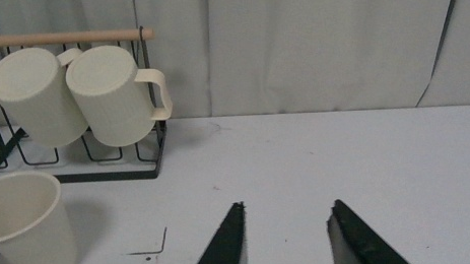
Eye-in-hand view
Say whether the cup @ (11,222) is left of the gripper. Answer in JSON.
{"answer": true}
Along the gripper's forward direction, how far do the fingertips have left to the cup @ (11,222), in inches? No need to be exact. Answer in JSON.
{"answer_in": 9}
